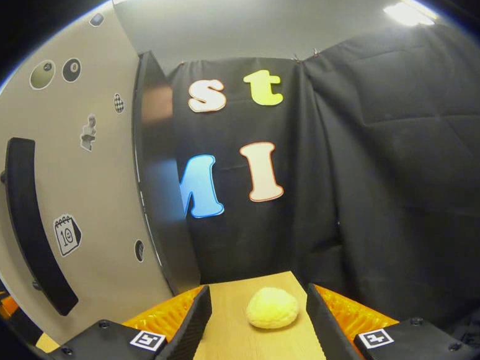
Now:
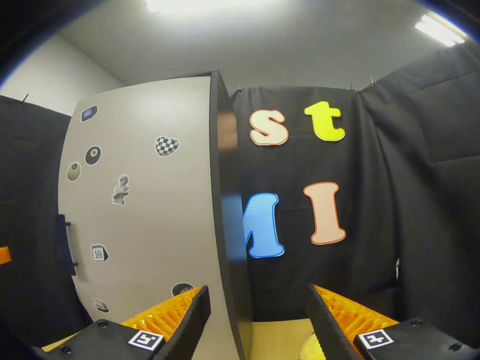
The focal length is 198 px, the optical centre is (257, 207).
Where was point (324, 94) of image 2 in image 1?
[265, 64]
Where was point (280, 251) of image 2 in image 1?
[219, 209]
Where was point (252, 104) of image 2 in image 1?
[193, 75]
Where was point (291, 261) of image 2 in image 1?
[231, 219]
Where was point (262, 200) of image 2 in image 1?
[199, 161]
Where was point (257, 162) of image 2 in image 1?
[193, 127]
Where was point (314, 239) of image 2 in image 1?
[252, 197]
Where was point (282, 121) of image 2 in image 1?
[221, 89]
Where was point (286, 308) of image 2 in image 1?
[233, 267]
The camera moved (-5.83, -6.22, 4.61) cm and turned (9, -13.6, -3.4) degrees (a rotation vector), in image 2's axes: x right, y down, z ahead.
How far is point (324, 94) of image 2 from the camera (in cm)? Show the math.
In image 1: (265, 64)
Lens distortion: too large to triangulate
Depth: about 90.3 cm
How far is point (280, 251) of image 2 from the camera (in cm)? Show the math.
In image 1: (219, 209)
Lens distortion: too large to triangulate
Depth: about 78.5 cm
